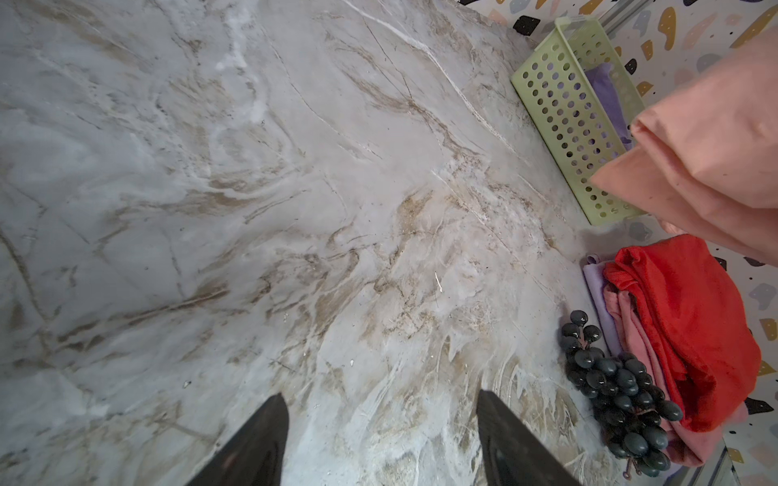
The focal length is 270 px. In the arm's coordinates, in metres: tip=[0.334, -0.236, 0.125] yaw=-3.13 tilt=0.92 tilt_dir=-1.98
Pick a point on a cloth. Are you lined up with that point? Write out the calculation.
Cloth: pixel (698, 174)
Going straight down, the gripper lands at: (303, 388)
Error right in the picture ~ 0.317 m
Error up in the picture ~ 0.168 m
Picture right, in the arm's axes = (cos(yaw), sin(yaw)) = (cos(-3.13), sin(-3.13)) = (-1.000, -0.012)
Picture up, in the arm's axes = (-sin(yaw), cos(yaw)) = (0.012, -1.000)
Move = error right * picture right + error up * picture up = 0.317 * (-1.000, -0.012) + 0.168 * (0.012, -1.000) = (-0.315, -0.172) m
Goal = tip + move = (0.334, -0.236) + (-0.315, -0.172) = (0.019, -0.408) m
Distance to move = sqrt((-0.315)**2 + (-0.172)**2) = 0.359 m
Lined up (within 0.02 m)? 0.359 >= 0.02, so no
